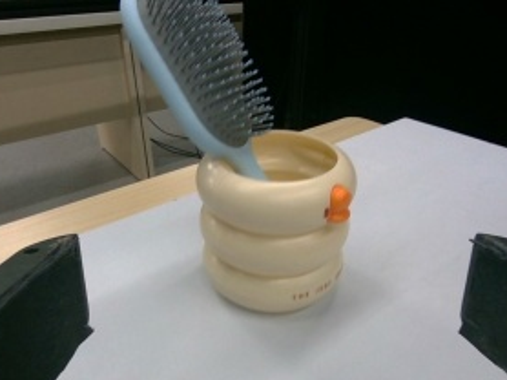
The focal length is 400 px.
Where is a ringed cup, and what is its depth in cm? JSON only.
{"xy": [276, 223], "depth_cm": 22.7}
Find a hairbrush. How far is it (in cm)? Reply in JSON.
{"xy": [203, 70], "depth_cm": 21.8}
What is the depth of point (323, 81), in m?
1.453
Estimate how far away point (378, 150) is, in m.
0.512
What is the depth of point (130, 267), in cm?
32.0
